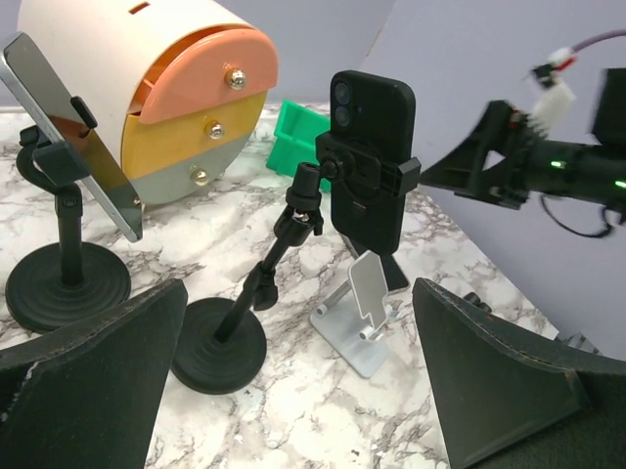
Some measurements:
Q: Which of the two, the dark phone @ column 373, row 107 or the black phone stand @ column 68, row 280, is farther from the gripper's fingertips right now?
A: black phone stand
Q: Ignoring horizontal offset, is the silver-edged phone @ column 26, row 73 down or up from the black phone stand @ column 68, row 280 in the frame?
A: up
Q: Which horizontal direction does the dark phone @ column 373, row 107 take toward the silver-edged phone @ column 26, row 73 in this image, right or left?
A: left
Q: Measured from the camera, is the silver-edged phone @ column 26, row 73 farther or closer than the black phone stand @ column 68, row 280?
A: closer
